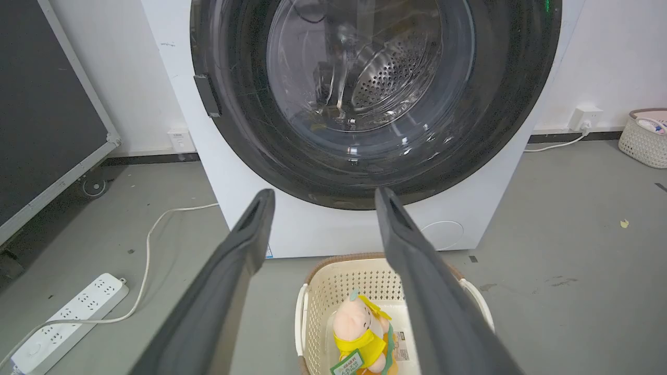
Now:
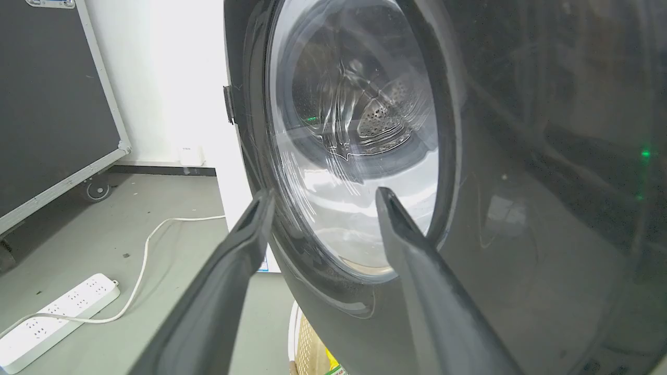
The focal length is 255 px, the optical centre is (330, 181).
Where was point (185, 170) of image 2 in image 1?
[180, 156]
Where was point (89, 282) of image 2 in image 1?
[97, 282]
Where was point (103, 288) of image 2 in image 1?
[112, 288]
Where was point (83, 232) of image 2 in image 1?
[86, 231]
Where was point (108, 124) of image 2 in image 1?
[92, 117]
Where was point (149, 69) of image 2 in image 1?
[123, 53]
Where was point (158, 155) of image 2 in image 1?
[150, 144]
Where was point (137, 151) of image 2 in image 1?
[128, 142]
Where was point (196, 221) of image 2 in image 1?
[196, 210]
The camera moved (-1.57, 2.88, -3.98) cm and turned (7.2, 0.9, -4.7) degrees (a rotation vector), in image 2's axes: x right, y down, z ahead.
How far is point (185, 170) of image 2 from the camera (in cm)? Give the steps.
Match in image 1: (180, 156)
Lens distortion: small
With the camera's turn undone = (180, 156) rotated by (-7.2, -0.9, 4.7) degrees = (177, 176)
Parallax in x = 177 − 185 = -8 px, too small to triangulate
Depth ≈ 115.2 cm
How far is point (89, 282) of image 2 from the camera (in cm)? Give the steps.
Match in image 1: (97, 282)
Lens distortion: too large to triangulate
Depth ≈ 63.1 cm
